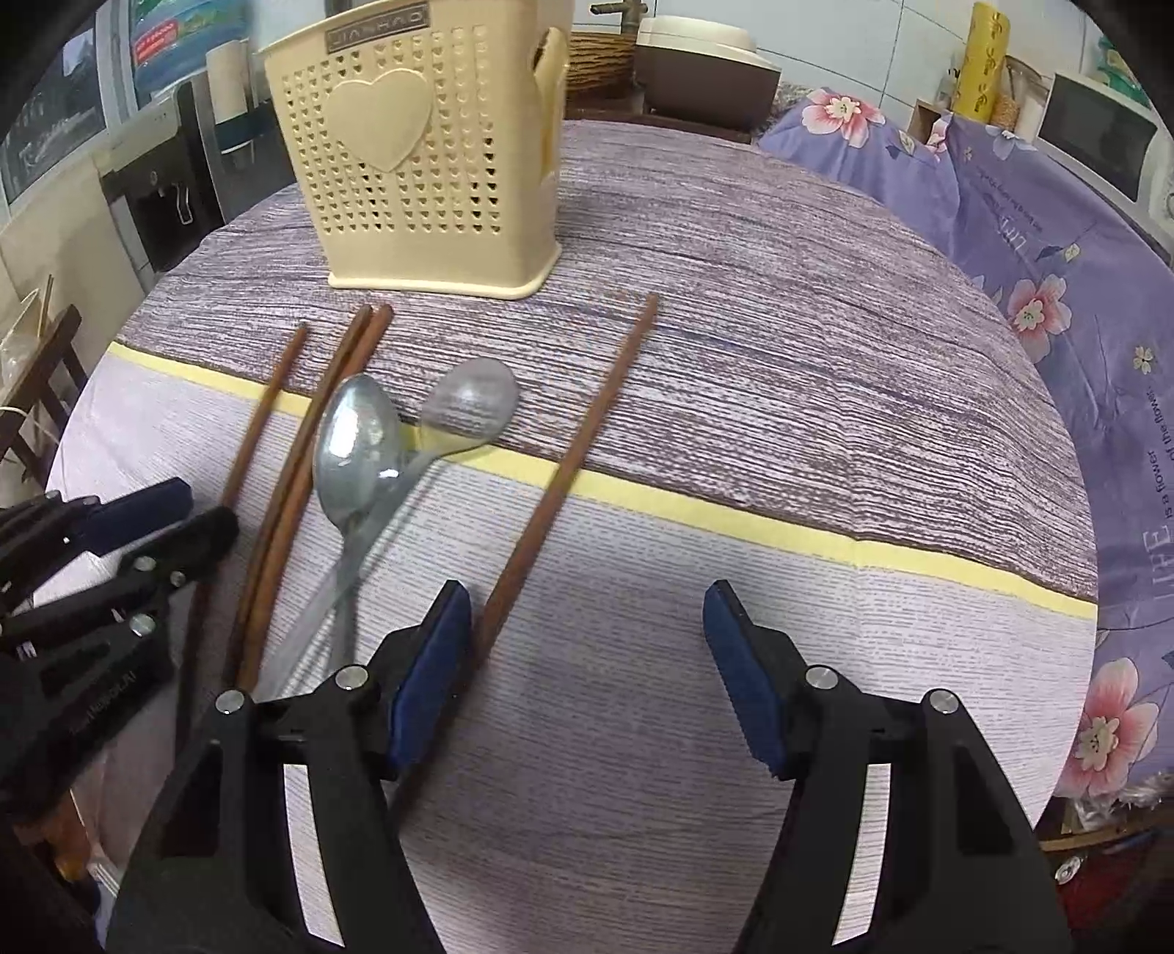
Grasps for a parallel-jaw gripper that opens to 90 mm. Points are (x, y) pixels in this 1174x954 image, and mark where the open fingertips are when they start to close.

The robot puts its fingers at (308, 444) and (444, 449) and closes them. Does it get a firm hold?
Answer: Yes

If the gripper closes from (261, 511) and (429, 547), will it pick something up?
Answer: No

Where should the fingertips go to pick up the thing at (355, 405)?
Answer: [[307, 455], [437, 457]]

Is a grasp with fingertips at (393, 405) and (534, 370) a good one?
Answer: No

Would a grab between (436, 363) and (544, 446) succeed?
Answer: Yes

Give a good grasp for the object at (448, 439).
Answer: [[410, 366], [555, 465]]

